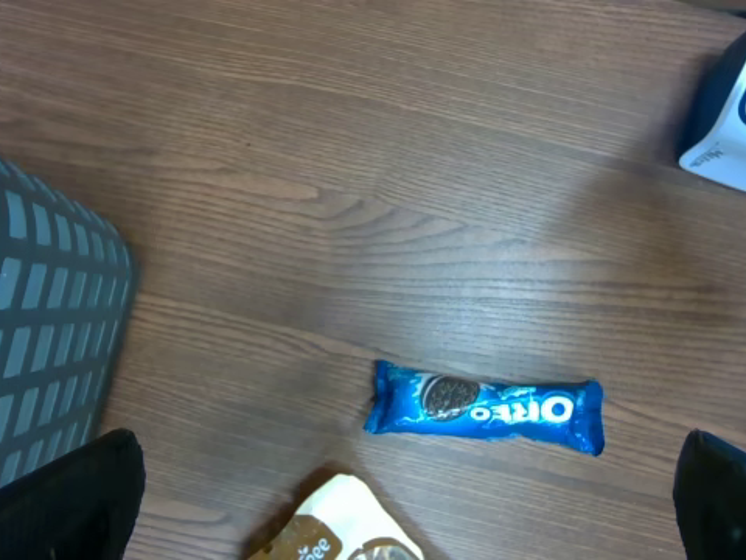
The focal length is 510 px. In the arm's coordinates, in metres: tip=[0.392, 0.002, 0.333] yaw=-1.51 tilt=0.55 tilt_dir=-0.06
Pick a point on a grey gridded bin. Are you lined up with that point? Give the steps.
Grey gridded bin: pixel (17, 263)
Where the gripper would land: (371, 354)
Gap right in the image ~ -0.172 m
Gap up in the image ~ 0.053 m
Image right, in the arm's axes = (cos(yaw), sin(yaw)) = (cos(-1.51), sin(-1.51)) = (0.061, -0.998)
Image up, in the arm's axes = (-sin(yaw), cos(yaw)) = (0.998, 0.061)
Move = gap right * image right + gap up * image up = -0.172 * (0.061, -0.998) + 0.053 * (0.998, 0.061) = (0.042, 0.175) m
Goal = tip + move = (0.392, 0.002) + (0.042, 0.175) = (0.434, 0.177) m
Distance to move = sqrt(0.042**2 + 0.175**2) = 0.180 m
Lined up (within 0.02 m)? 0.180 >= 0.02, so no
